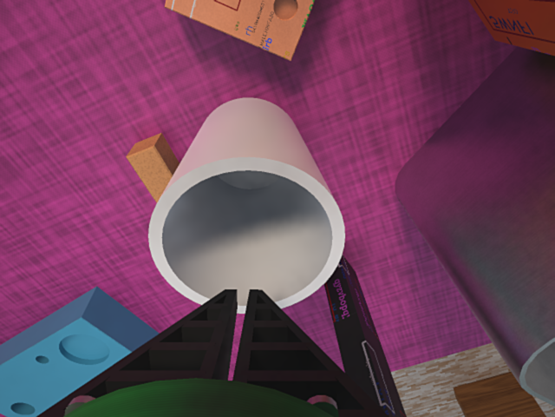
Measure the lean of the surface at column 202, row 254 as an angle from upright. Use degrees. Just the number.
4
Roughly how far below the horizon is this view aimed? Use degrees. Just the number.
57
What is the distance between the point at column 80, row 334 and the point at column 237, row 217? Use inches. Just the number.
6.2
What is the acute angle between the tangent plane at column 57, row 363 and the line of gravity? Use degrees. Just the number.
90
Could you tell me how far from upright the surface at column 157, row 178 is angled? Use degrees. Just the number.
90
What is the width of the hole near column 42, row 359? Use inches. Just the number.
0.4
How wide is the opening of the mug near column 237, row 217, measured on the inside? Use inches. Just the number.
2.6
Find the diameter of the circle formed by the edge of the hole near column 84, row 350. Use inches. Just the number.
1.4
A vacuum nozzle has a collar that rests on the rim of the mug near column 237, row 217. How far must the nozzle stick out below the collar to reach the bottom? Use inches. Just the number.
3.6
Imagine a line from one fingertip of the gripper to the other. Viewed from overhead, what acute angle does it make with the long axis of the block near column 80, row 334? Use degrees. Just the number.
34
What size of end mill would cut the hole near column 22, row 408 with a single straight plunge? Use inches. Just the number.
0.7
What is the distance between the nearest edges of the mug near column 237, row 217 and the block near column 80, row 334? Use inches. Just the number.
4.8
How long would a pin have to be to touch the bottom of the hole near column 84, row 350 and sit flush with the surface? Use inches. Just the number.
0.2
